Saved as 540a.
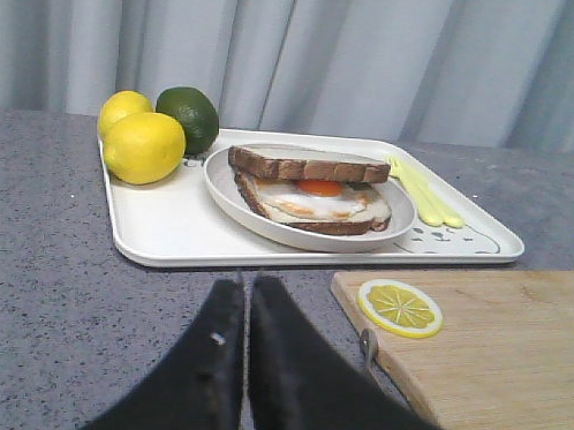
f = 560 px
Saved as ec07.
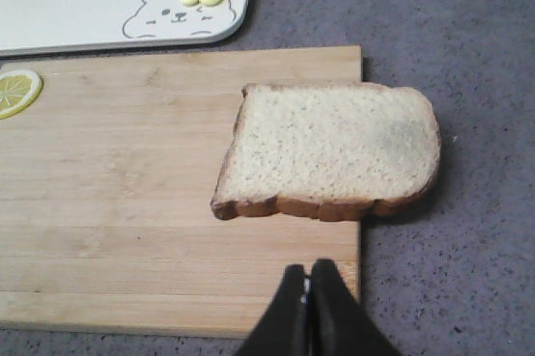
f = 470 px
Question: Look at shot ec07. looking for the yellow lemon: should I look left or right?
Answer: left

